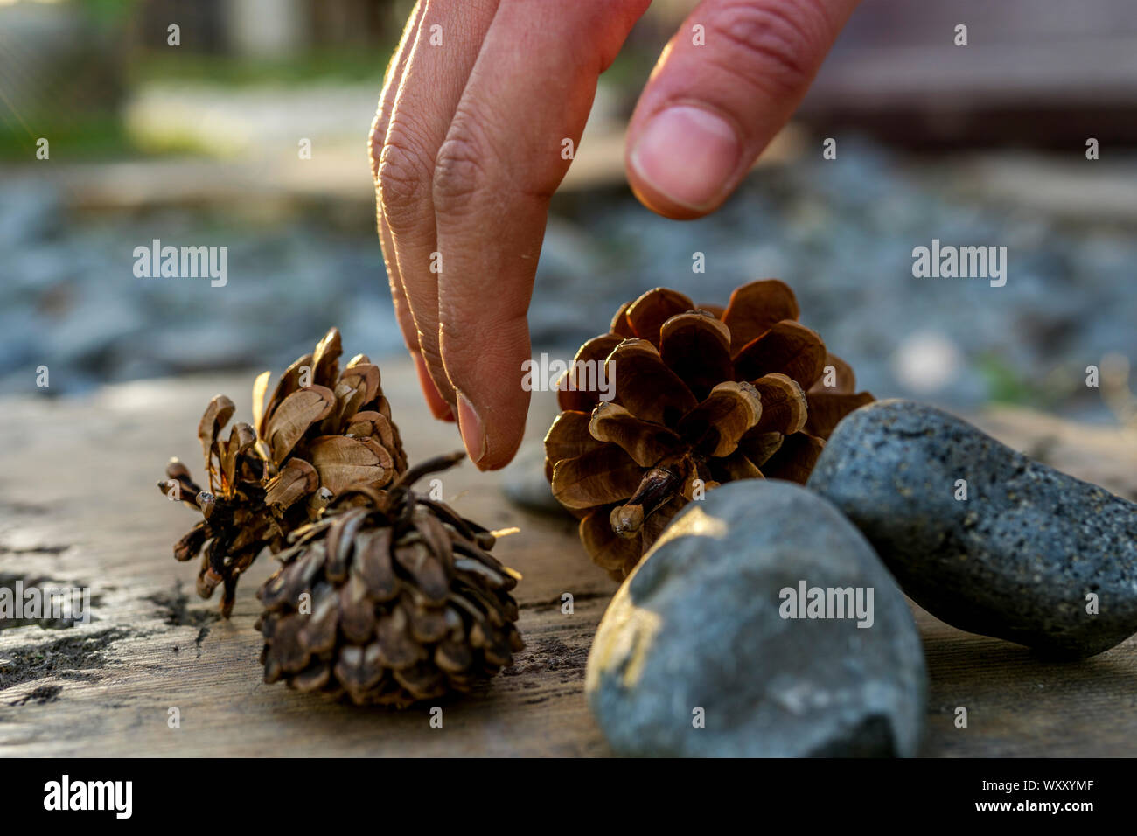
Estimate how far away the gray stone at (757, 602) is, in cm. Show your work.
Edge pixels: (585, 666), (926, 666)
Real size ≈ 4.1 cm
Size in the image = 926 − 585 = 341 px
Focal length ≈ 1790 px
Depth = focal length × real size ÷ size in the image = 1790 × 4.1 ÷ 341 = 21.5 cm
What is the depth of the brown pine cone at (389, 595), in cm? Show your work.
Edge pixels: (265, 581), (518, 581)
Real size ≈ 3.3 cm
Size in the image = 518 − 265 = 253 px
Depth = focal length × real size ÷ size in the image = 1790 × 3.3 ÷ 253 = 23.3 cm
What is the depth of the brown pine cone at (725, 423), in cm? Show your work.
Edge pixels: (548, 484), (821, 338)
Real size ≈ 4.5 cm
Size in the image = √((821 − 548)² + (484 − 338)²) = 310 px
Depth = focal length × real size ÷ size in the image = 1790 × 4.5 ÷ 310 = 26.0 cm
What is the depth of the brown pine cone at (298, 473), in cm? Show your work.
Edge pixels: (174, 546), (380, 376)
Real size ≈ 3.9 cm
Size in the image = √((380 − 174)² + (546 − 376)²) = 267 px
Depth = focal length × real size ÷ size in the image = 1790 × 3.9 ÷ 267 = 26.1 cm
